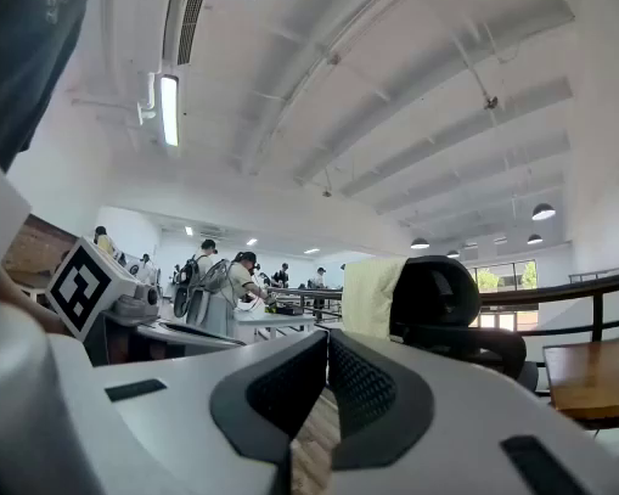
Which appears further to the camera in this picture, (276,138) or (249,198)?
(249,198)

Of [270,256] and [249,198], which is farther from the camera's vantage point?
[270,256]

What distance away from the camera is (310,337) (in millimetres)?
97

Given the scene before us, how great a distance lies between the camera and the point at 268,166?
3.718 m

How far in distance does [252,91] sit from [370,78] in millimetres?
1592

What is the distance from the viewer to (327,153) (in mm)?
3319

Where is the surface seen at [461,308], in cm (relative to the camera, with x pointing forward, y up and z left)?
(27.3, -12.1, -28.7)

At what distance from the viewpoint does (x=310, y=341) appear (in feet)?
0.308

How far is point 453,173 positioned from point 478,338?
4445 millimetres

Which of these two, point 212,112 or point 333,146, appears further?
point 333,146

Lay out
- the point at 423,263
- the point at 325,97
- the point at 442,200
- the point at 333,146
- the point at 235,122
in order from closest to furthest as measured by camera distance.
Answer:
the point at 423,263, the point at 325,97, the point at 235,122, the point at 333,146, the point at 442,200

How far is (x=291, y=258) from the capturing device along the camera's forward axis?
5.152 metres

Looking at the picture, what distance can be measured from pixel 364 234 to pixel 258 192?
115.90 inches

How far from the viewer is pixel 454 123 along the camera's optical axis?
6.803 ft

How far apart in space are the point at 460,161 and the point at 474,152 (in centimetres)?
35.0

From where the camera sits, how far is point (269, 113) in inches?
94.99

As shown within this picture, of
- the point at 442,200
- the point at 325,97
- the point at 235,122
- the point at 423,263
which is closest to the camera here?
the point at 423,263

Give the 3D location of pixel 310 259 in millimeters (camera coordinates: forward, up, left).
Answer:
(5234, -348, -31)

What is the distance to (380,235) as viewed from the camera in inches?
200.07

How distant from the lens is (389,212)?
4.808m

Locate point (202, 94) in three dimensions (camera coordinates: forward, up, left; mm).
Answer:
(1984, 2135, 1589)

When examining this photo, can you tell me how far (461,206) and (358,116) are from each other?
386.0cm

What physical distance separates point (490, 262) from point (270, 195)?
691.8 centimetres
